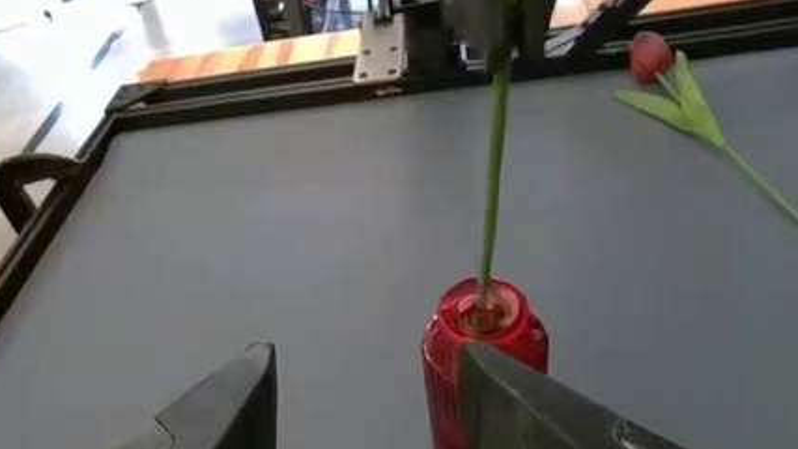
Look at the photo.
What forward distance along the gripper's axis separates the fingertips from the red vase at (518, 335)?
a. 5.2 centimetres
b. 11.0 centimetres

b.

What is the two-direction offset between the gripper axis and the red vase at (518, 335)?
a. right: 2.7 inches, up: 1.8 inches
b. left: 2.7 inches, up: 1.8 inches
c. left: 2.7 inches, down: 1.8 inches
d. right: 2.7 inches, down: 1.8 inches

d.

